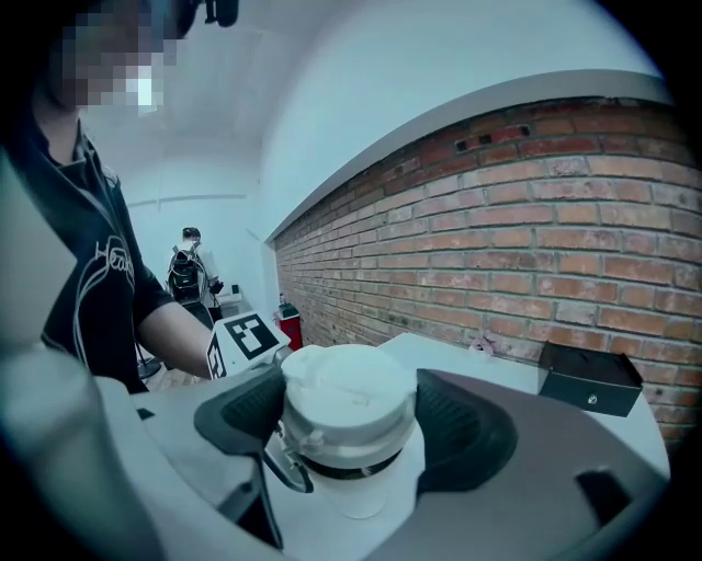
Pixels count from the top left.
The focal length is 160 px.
The distance between the lens and the surface at (465, 279) is 42.4 centimetres.
Seen from the camera, the surface at (346, 271) lies at a depth of 88.6 centimetres.
From the surface at (346, 271) to the surface at (490, 256) it is 65.9 centimetres.
Seen from the camera, the surface at (252, 237) lies at a depth of 200.0 centimetres.
The distance between the lens and the surface at (410, 366) is 40.7 centimetres.
Seen from the camera, the surface at (490, 256) lies at a depth of 36.0 centimetres.
